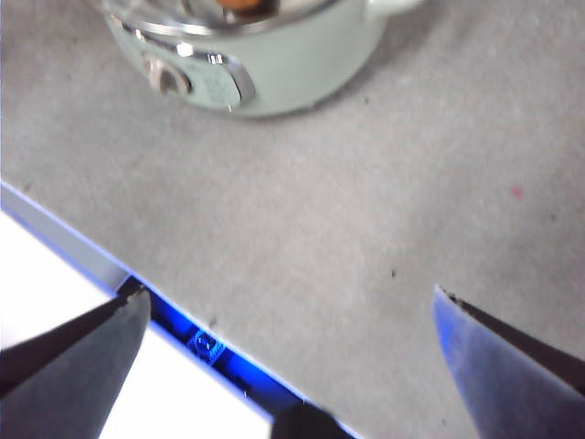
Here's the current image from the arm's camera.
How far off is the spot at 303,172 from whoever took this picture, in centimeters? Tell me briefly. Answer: The spot at 303,172 lies at roughly 38.4 centimeters from the camera.
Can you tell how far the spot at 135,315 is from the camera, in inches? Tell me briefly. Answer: The distance between the lens and the spot at 135,315 is 4.4 inches.
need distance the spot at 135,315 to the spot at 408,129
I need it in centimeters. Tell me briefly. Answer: Going straight from the spot at 135,315 to the spot at 408,129 covers 33.1 centimeters.
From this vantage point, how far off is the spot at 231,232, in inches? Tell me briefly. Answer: The spot at 231,232 has a depth from the camera of 14.8 inches.
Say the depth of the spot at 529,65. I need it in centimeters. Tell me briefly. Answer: Seen from the camera, the spot at 529,65 lies at a depth of 39.3 centimeters.
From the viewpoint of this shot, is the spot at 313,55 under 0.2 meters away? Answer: no
